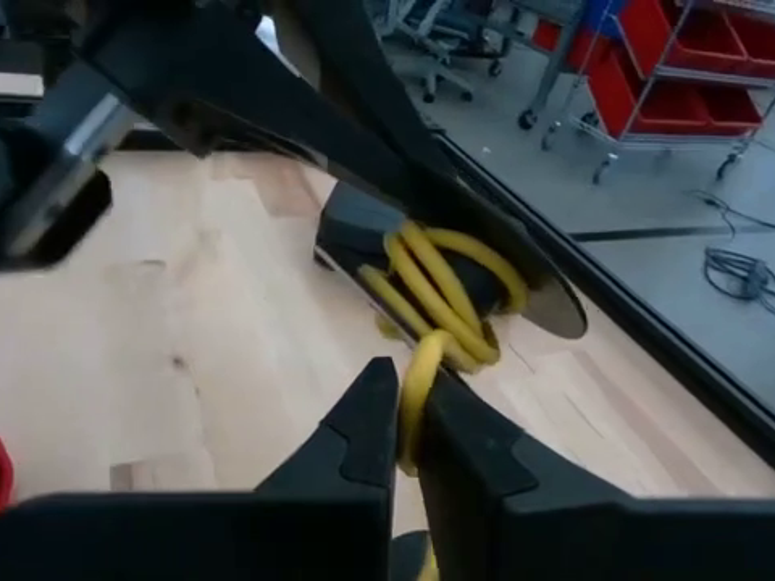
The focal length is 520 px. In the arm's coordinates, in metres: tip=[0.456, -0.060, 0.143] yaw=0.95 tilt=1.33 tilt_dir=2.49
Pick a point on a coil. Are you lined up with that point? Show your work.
Coil: at (448, 283)
Going straight down, the gripper lands: below the picture
Gap right in the picture ≈ 0.011 m
Gap up in the picture ≈ 0.026 m
Picture right, in the arm's axes = (cos(yaw), sin(yaw)) = (cos(0.95), sin(0.95)) = (0.582, 0.813)
Picture up, in the arm's axes = (-sin(yaw), cos(yaw)) = (-0.813, 0.582)
Move = gap right · picture right + gap up · picture up = 0.011 · (0.582, 0.813) + 0.026 · (-0.813, 0.582) = (-0.015, 0.024) m
Goal = tip + move = (0.456, -0.060) + (-0.015, 0.024) = (0.441, -0.036) m
Length of the move = √((-0.015)² + 0.024²) = 0.028 m
Lined up (within 0.02 m)? 0.028 ≥ 0.02, so no
